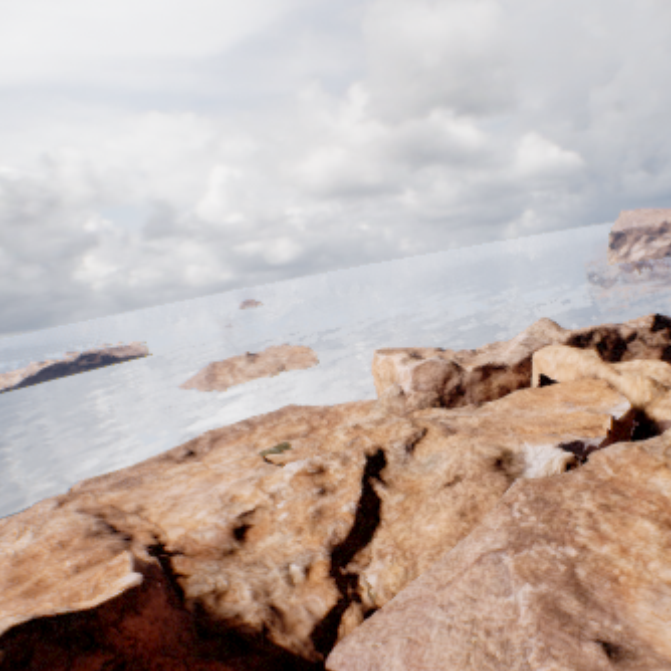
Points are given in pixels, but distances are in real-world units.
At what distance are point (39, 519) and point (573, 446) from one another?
1356 inches

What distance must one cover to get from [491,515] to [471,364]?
43289 millimetres

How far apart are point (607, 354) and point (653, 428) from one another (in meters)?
21.5

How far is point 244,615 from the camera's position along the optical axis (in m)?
29.5

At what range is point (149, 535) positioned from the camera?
39.9m

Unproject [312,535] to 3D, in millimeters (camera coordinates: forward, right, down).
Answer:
(36472, -1228, 11516)

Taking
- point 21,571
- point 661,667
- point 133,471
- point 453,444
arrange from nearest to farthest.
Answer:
point 661,667, point 21,571, point 453,444, point 133,471

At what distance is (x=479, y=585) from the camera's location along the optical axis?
2565 cm

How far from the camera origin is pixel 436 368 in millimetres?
71501

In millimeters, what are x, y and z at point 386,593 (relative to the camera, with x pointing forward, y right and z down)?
(32329, 2660, 13528)

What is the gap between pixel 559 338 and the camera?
74.7m

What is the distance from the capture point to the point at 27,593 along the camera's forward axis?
3166cm

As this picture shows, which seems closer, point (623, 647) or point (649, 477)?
point (623, 647)

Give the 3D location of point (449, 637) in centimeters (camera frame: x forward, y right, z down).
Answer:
(2461, 456, 1235)

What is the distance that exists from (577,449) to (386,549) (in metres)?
14.2

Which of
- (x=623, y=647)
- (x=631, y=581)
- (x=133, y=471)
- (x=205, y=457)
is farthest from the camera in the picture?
(x=205, y=457)

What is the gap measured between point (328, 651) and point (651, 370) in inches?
1885

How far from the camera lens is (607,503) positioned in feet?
97.7

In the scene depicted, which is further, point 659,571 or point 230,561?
point 230,561

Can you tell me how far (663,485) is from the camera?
31.3 meters

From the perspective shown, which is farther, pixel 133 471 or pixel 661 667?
pixel 133 471

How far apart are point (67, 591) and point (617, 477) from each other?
26442 millimetres

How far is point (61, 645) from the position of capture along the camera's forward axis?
1930cm
